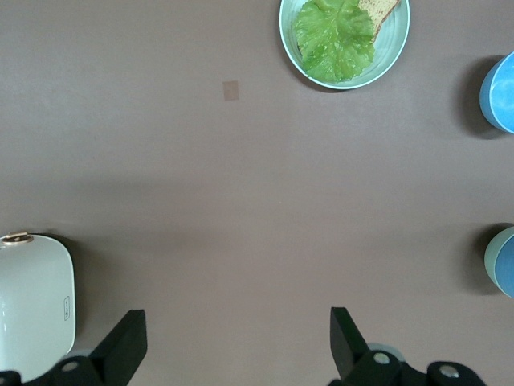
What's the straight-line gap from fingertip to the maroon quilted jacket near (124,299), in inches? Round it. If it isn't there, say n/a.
n/a
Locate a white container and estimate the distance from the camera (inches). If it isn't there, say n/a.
(31,305), 17 inches
